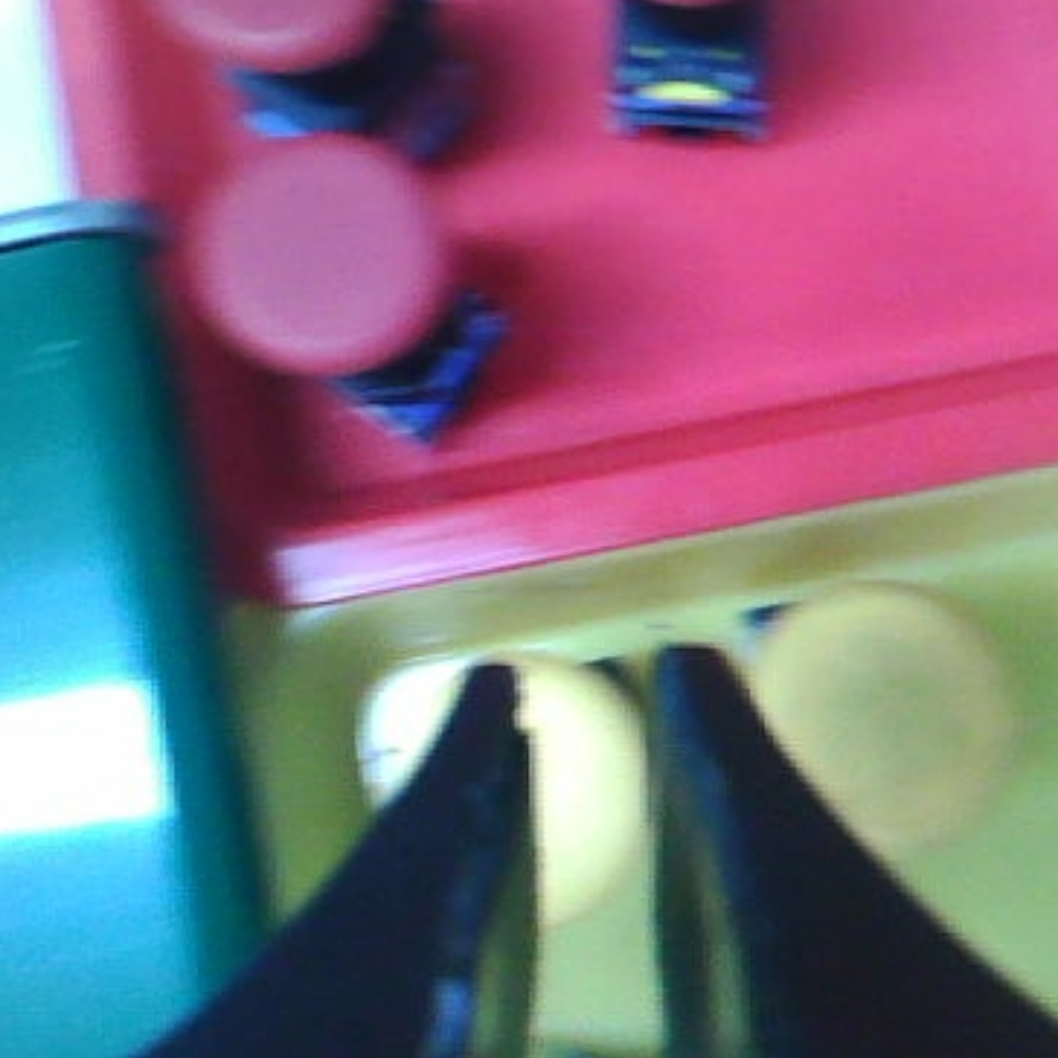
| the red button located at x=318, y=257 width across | 3.8 centimeters |
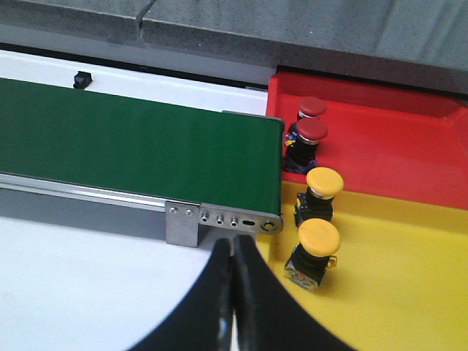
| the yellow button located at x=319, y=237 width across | 3.5 centimeters |
